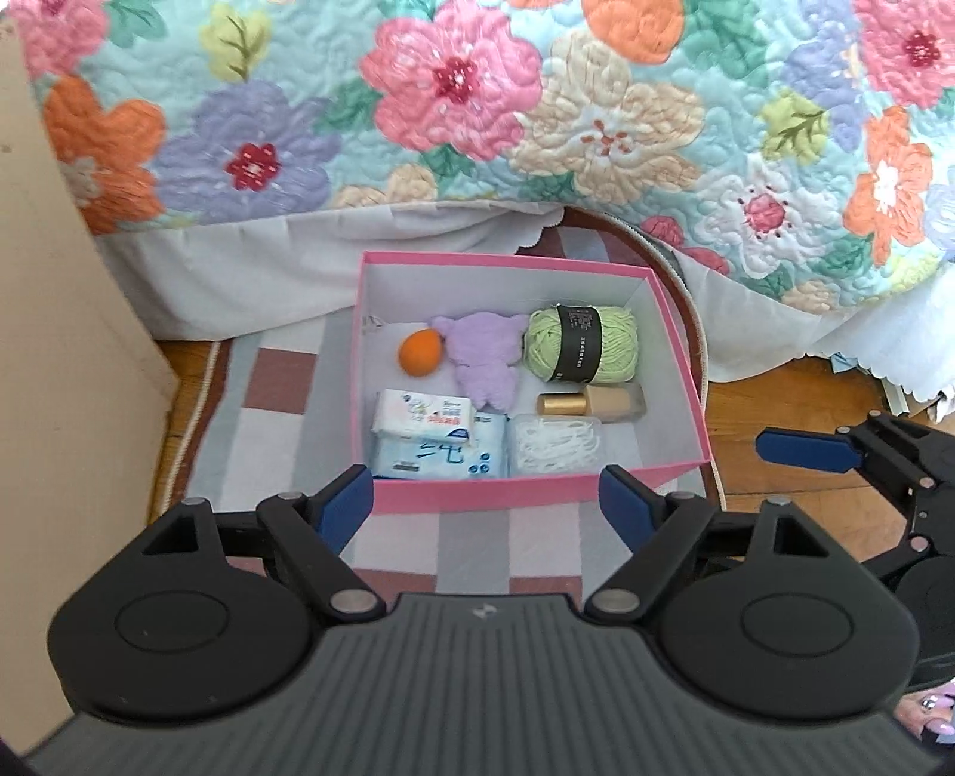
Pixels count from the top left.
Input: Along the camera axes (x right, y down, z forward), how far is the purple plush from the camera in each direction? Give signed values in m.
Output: (0.002, -0.024, 0.428)
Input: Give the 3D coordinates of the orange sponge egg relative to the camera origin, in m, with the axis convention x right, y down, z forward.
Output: (-0.054, -0.016, 0.417)
